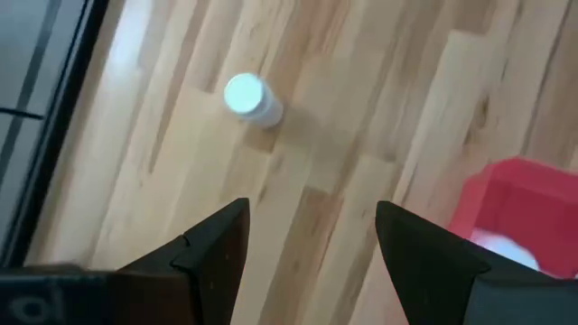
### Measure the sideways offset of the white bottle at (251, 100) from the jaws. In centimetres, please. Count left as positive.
4.5

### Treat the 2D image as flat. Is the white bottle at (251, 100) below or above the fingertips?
Above.

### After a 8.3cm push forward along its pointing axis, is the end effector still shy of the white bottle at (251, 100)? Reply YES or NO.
YES.

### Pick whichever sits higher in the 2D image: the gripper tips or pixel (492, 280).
The gripper tips.

